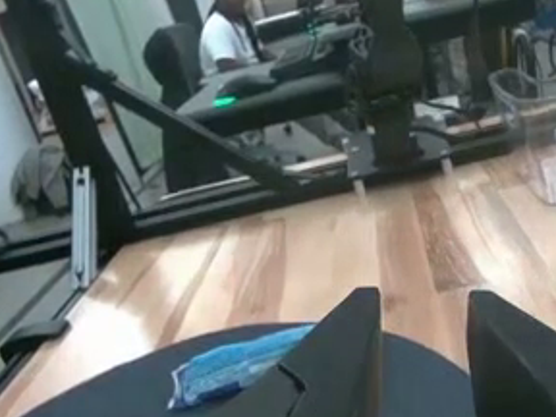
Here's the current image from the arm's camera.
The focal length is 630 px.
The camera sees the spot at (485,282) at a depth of 0.472 metres.
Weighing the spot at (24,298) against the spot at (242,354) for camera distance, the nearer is the spot at (242,354).
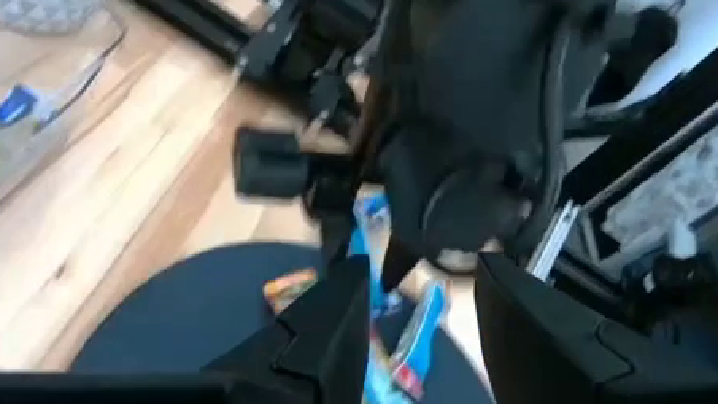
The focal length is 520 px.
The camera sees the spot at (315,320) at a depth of 0.075 metres.
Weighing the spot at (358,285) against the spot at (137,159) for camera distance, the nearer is the spot at (358,285).
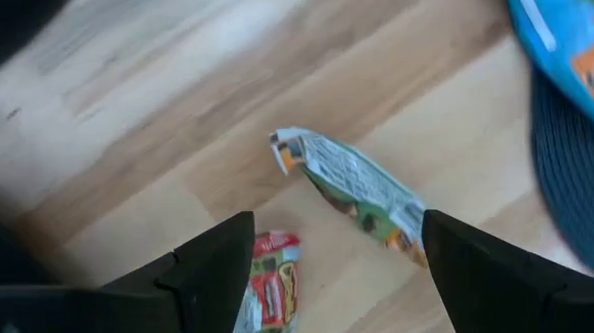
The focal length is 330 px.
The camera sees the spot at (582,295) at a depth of 0.054 metres.
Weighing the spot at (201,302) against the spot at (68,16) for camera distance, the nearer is the spot at (201,302).
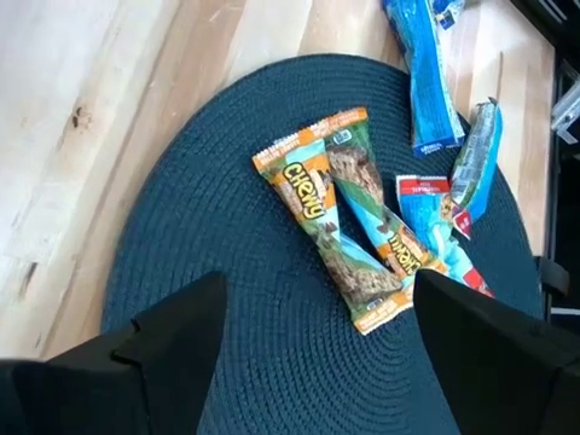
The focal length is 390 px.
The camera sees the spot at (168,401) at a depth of 0.068 metres.
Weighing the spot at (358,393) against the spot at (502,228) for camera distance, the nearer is the spot at (358,393).
